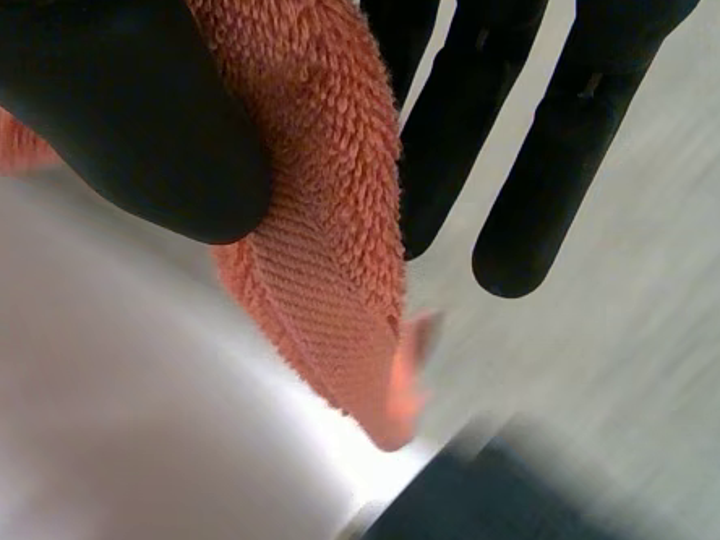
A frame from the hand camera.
sensor-to-spot at [240, 385] distance (metres): 0.51
range to the spot at [681, 527] (metres): 0.59
range to the spot at [714, 252] (metres): 0.55
the spot at [714, 252]–the spot at [681, 527] distance (metres): 0.25
